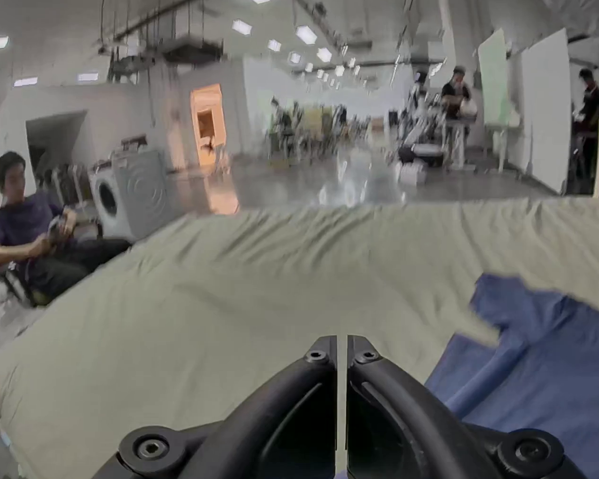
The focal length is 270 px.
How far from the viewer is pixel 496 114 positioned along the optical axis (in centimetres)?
293.5

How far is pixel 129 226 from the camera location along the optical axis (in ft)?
7.087

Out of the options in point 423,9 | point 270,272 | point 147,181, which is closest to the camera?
point 270,272

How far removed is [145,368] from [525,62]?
4255mm

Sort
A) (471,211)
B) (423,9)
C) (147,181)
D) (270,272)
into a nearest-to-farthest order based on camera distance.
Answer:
1. (270,272)
2. (471,211)
3. (147,181)
4. (423,9)

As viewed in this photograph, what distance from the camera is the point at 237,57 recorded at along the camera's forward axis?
6.054m

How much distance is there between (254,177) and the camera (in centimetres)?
483.1

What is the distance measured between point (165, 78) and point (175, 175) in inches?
110.47

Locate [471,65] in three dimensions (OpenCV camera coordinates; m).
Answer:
(3.415, -3.592, 3.953)

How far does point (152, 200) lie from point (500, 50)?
4.703 metres

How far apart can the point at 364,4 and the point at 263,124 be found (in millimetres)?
4446

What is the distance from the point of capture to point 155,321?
504 millimetres

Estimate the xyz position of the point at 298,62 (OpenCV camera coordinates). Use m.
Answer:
(-0.174, -4.751, 6.280)

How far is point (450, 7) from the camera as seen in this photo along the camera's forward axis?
3607 millimetres

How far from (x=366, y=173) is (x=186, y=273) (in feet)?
11.676

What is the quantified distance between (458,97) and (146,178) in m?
4.389

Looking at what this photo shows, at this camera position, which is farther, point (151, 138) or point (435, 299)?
point (151, 138)

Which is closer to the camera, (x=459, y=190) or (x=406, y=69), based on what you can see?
(x=459, y=190)

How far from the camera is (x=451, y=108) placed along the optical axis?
3.305 m

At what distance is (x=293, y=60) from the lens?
6.263 metres

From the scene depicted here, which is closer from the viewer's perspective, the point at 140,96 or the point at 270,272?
the point at 270,272

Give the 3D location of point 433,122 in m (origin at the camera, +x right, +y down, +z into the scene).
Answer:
(1.941, -1.732, 3.397)

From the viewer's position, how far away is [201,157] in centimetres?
714.7
